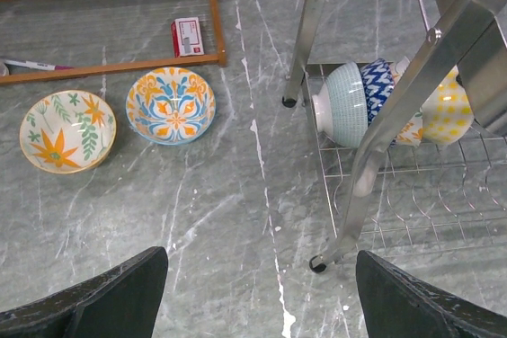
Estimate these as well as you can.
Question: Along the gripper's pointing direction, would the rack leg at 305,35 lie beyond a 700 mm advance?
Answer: no

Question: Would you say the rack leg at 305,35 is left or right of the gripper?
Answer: Right for the rack leg at 305,35.

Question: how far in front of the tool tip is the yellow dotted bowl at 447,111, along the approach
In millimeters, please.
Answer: Approximately 283 mm.

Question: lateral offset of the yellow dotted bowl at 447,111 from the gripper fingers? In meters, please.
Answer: 0.216 m right or so.

